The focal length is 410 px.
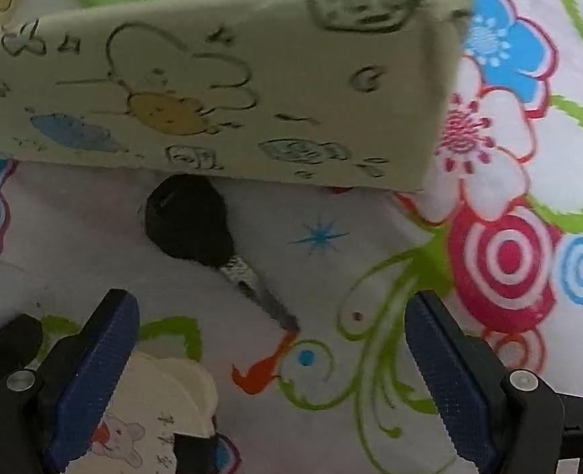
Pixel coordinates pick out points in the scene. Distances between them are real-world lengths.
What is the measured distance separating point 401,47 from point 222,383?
127mm

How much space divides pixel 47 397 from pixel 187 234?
90mm

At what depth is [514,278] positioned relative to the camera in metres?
0.14

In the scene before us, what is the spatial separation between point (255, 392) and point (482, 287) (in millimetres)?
91

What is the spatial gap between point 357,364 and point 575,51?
0.589 feet

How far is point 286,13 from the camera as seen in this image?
0.06 m

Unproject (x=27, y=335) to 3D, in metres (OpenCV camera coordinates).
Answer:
(-0.095, 0.039, 0.126)

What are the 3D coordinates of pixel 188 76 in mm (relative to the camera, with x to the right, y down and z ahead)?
(-20, -31, 74)

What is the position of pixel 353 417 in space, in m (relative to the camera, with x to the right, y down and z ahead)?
(0.023, 0.066, 0.140)

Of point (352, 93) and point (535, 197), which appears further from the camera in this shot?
point (535, 197)

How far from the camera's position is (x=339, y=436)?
0.14 m

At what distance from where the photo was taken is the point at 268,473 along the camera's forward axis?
5.43 inches

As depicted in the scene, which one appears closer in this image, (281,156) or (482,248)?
(281,156)

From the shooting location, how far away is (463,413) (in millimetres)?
79

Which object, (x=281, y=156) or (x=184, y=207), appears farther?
(x=184, y=207)

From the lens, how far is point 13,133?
0.12 meters

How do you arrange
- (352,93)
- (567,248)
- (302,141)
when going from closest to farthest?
(352,93), (302,141), (567,248)

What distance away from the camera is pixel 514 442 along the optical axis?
6.0 cm

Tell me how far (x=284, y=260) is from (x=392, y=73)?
93 millimetres

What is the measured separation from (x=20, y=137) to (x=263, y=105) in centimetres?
9.9

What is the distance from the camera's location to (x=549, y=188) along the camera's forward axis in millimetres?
146

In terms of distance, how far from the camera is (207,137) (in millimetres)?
106

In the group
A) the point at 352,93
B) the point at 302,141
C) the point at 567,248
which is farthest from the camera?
the point at 567,248
